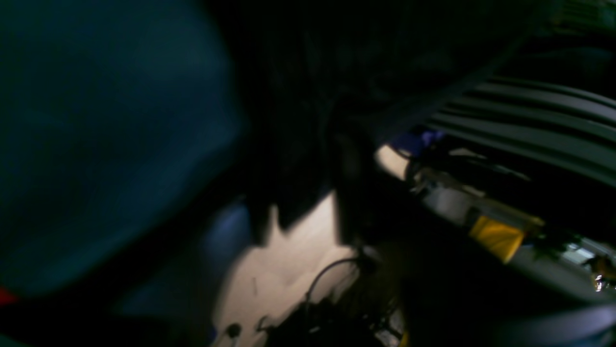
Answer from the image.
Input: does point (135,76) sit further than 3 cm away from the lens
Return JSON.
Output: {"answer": true}
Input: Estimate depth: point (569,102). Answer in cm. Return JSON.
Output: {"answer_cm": 25.6}
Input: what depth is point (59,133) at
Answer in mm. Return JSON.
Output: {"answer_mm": 66}
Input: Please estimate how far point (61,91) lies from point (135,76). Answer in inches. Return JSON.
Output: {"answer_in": 0.7}
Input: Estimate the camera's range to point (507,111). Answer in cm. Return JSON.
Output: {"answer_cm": 28.8}
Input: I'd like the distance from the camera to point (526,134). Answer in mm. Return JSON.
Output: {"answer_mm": 281}
